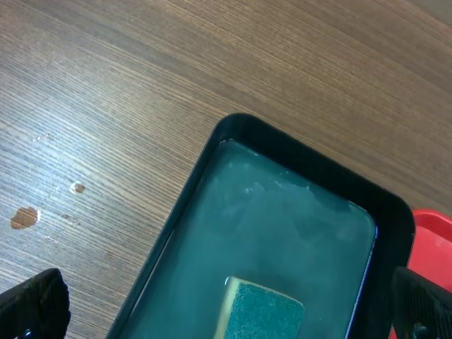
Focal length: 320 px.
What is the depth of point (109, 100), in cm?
27.5
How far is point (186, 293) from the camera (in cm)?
24.8
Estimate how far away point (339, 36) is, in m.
0.35
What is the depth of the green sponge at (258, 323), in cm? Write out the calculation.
Physical span ≈ 5.6 cm
Edge pixels: (221, 313), (295, 333)
Span in the image = √((295 - 221)² + (333 - 313)²) = 77 px
Depth = focal length · physical span / span in the image = 320 · 5.6 / 77 = 23.3 cm
